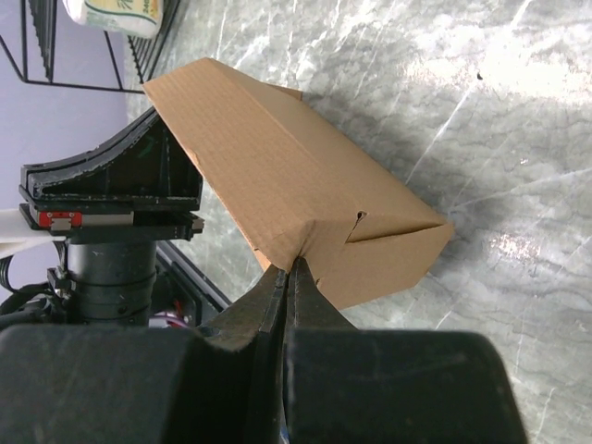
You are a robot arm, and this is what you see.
range to the spot at pixel (560, 393) (millimetres) ... 192
range to the spot at pixel (156, 90) (millimetres) ... 215
range to the spot at pixel (397, 302) (millimetres) ... 267
range to the spot at pixel (537, 150) (millimetres) ... 185
range to the spot at pixel (412, 101) (millimetres) ... 235
